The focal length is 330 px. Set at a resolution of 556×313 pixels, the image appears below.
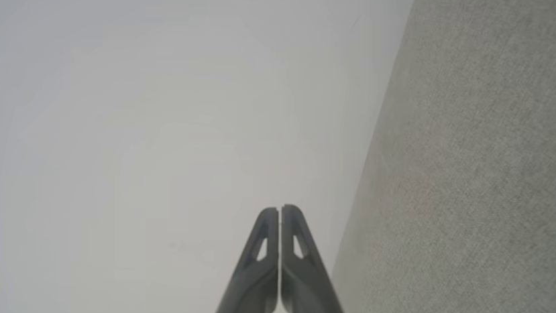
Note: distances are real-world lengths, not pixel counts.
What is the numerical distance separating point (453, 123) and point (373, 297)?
0.639 ft

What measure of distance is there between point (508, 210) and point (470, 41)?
0.370 ft

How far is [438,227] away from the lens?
0.750ft

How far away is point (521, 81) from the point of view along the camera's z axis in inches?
6.67

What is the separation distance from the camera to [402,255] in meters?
0.275

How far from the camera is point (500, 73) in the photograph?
18.5cm

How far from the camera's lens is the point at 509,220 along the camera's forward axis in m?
0.170

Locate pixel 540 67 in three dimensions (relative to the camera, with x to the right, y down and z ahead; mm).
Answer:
(127, -43, 158)

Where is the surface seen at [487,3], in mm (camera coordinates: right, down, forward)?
(129, -95, 202)

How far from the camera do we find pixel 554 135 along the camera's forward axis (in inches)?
5.88

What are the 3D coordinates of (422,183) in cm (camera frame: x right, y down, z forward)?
(11.1, 2.1, 25.4)

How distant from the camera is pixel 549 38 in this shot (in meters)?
0.155

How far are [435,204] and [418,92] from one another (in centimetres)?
9.9

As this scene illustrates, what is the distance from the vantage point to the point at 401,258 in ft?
0.910

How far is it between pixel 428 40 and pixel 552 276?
0.199 m

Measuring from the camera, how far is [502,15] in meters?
0.188

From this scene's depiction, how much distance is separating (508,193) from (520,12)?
97 millimetres
